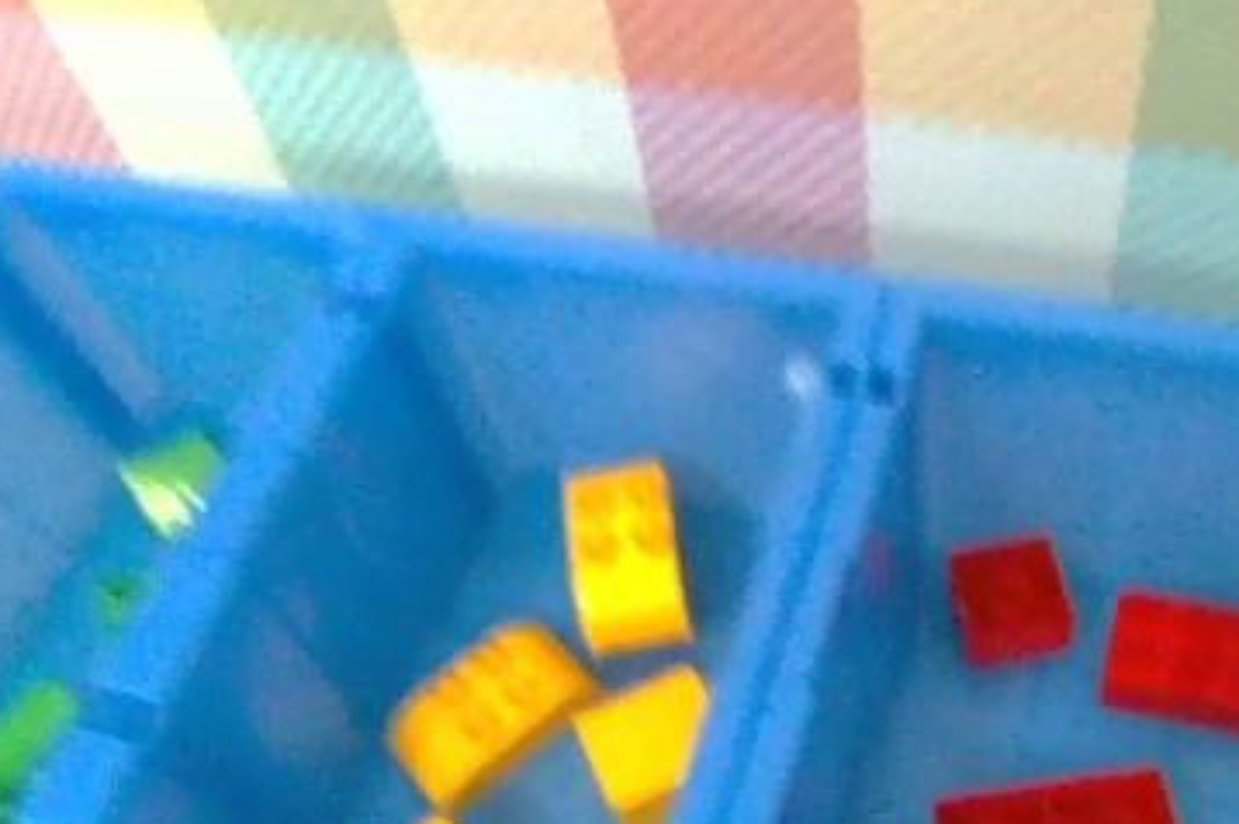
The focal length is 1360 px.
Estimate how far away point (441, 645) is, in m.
0.452
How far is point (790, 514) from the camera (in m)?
0.331
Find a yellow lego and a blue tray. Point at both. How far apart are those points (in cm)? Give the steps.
Yellow lego: at (617, 514), depth ≈ 42.4 cm
Blue tray: at (403, 375), depth ≈ 40.8 cm
Offset across the image ≈ 7.5 cm
Depth offset = 42.4 - 40.8 = 1.6 cm
Total distance = √(offset across the image² + depth offset²) = √(7.5² + 1.6²) = 7.7 cm
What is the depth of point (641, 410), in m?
0.423
